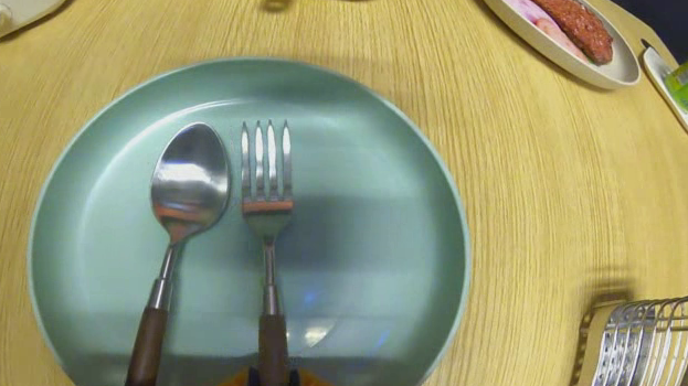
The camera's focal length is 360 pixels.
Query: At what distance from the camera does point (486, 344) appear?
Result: Its depth is about 0.173 metres.
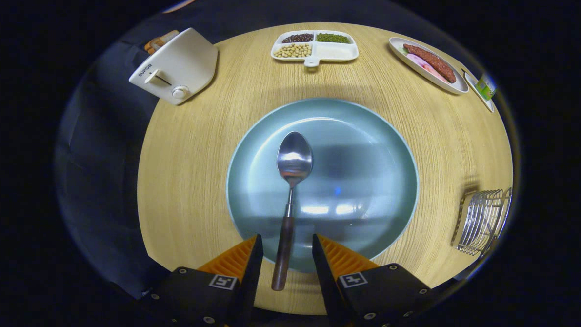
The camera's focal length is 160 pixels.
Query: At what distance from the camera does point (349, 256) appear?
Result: Its depth is about 0.091 metres.
